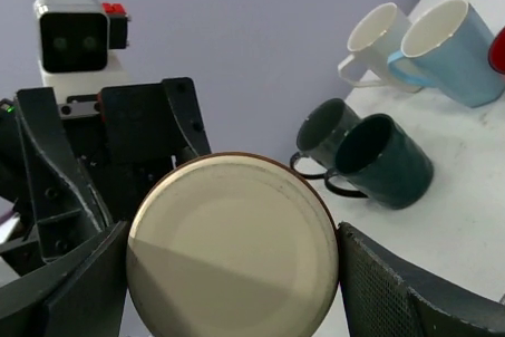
**In the image, is the dark teal cup at (x=379, y=159) down or up with respect to the light blue cup at (x=446, y=44)?**
down

**Horizontally speaking, does the dark teal cup at (x=379, y=159) need to move left or right to be in the middle of the image?**
left

**width of the dark teal cup at (x=379, y=159) more than 52 mm?**
Yep.

